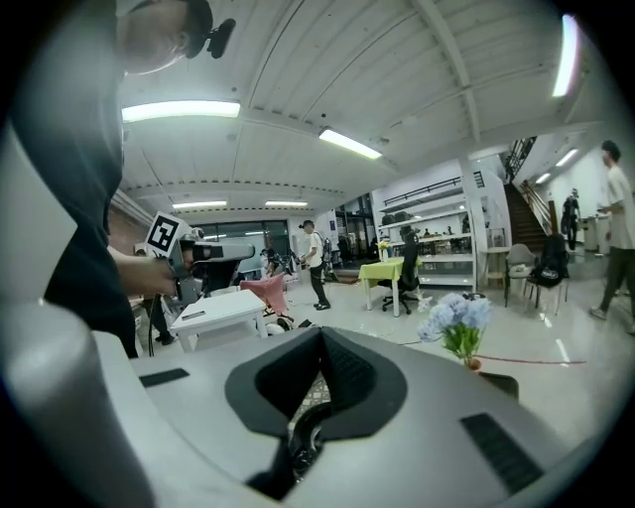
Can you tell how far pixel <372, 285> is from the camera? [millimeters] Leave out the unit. 2315
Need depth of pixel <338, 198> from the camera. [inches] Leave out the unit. 183.8
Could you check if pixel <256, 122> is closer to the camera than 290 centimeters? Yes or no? Yes.
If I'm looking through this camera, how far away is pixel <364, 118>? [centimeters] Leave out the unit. 165.8
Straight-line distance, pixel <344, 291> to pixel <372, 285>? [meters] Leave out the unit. 1.337
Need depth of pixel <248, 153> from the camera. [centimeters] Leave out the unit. 205.8
